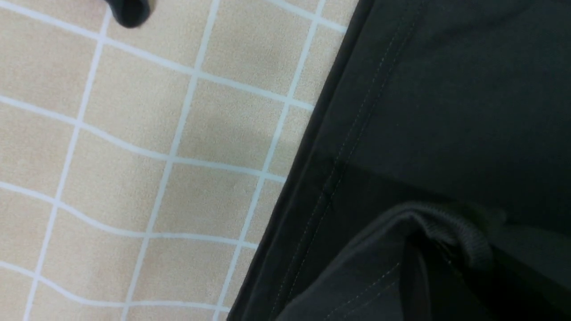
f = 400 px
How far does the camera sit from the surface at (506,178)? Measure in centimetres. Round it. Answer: Around 19cm
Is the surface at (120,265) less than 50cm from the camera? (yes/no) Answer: Yes
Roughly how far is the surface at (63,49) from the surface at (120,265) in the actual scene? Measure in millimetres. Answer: Around 105mm
